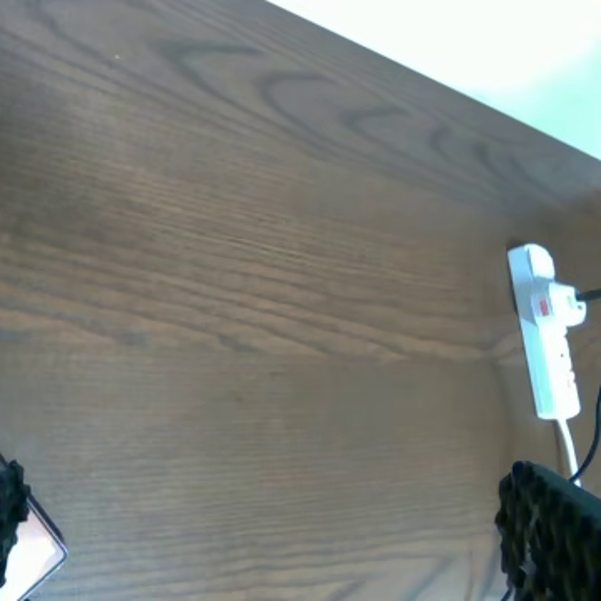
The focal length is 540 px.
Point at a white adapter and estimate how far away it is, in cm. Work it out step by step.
Position in the image: (546, 299)
Opposite edges: (539, 245), (571, 416)
Apparent span = sqrt((571 - 539)^2 + (416 - 245)^2) = 174 px
Actual span ≈ 20.2 cm
Distance = focal length * actual span / apparent span = 540 * 20.2 / 174 = 62.7 cm
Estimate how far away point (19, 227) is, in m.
0.347
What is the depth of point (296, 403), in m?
0.435
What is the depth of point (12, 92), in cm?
36.6
